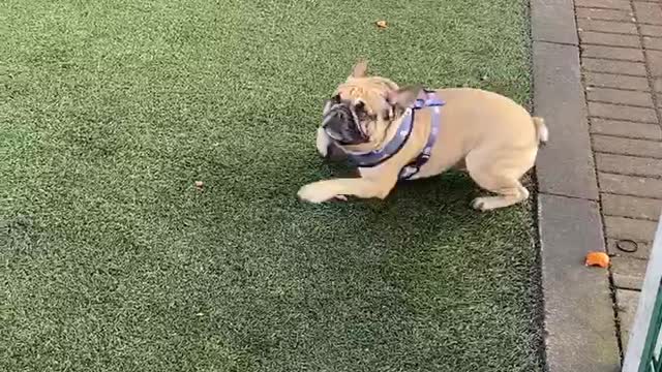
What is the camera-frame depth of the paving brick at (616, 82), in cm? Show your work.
Edges: (584, 78), (648, 84)
Real size across the line of sight ≈ 26.3 cm
Size in the image = √((648 − 584)² + (84 − 78)²) = 64 px
Focal length ≈ 930 px
Distance from the camera = focal length × real size ÷ size in the image = 930 × 26.3 ÷ 64 = 382.2 cm
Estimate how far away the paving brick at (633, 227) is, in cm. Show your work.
Edges: (604, 225), (655, 230)
Real size across the line of sight ≈ 16.5 cm
Size in the image = √((655 − 604)² + (230 − 225)²) = 51 px
Distance from the camera = focal length × real size ÷ size in the image = 930 × 16.5 ÷ 51 = 300.9 cm
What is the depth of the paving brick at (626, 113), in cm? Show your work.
Edges: (588, 108), (656, 116)
Real size across the line of sight ≈ 26.7 cm
Size in the image = √((656 − 588)² + (116 − 108)²) = 68 px
Distance from the camera = focal length × real size ÷ size in the image = 930 × 26.7 ÷ 68 = 365.2 cm
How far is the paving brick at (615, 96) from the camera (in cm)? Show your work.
Edges: (586, 93), (651, 99)
Real size across the line of sight ≈ 26.3 cm
Size in the image = √((651 − 586)² + (99 − 93)²) = 65 px
Distance from the camera = focal length × real size ÷ size in the image = 930 × 26.3 ÷ 65 = 376.3 cm
